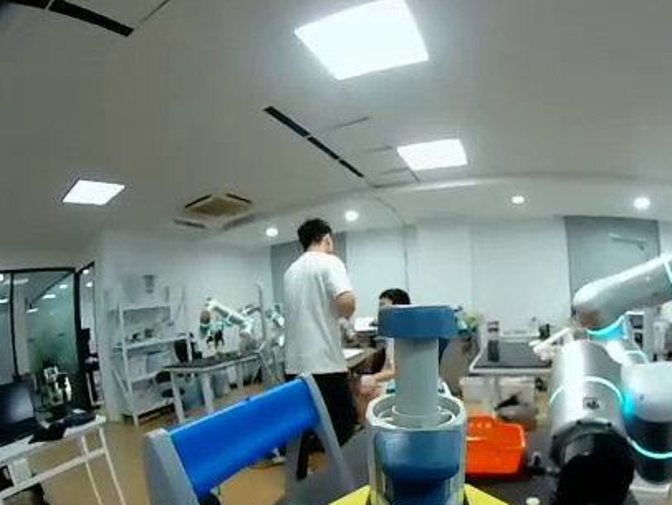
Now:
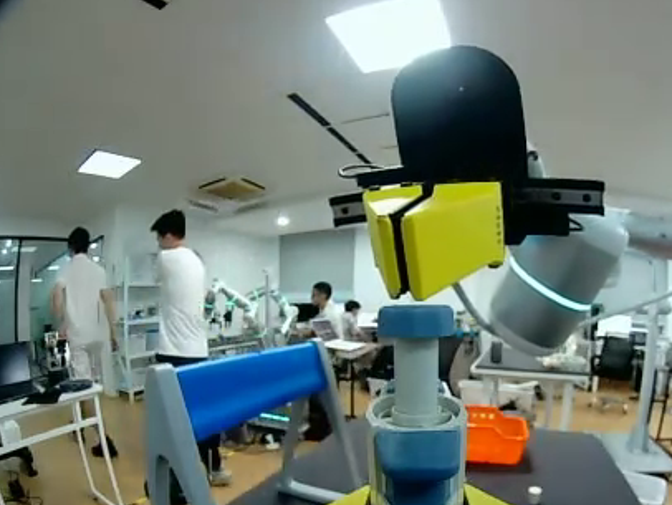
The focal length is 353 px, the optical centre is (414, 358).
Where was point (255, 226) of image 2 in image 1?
[245, 239]
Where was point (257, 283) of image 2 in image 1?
[250, 298]
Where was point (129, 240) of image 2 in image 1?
[121, 264]
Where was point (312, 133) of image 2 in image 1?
[292, 144]
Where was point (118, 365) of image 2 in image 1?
[120, 389]
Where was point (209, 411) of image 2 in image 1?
[206, 466]
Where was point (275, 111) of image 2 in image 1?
[253, 127]
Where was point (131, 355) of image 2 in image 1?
[132, 378]
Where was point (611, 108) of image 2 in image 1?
[590, 95]
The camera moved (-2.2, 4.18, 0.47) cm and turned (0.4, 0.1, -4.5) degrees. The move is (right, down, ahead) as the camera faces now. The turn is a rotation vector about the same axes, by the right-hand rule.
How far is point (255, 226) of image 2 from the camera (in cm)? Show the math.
Match in image 1: (245, 239)
Lens distortion: too large to triangulate
Estimated depth ≈ 523.2 cm
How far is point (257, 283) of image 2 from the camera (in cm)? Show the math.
Match in image 1: (250, 298)
Lens distortion: too large to triangulate
Estimated depth ≈ 592.3 cm
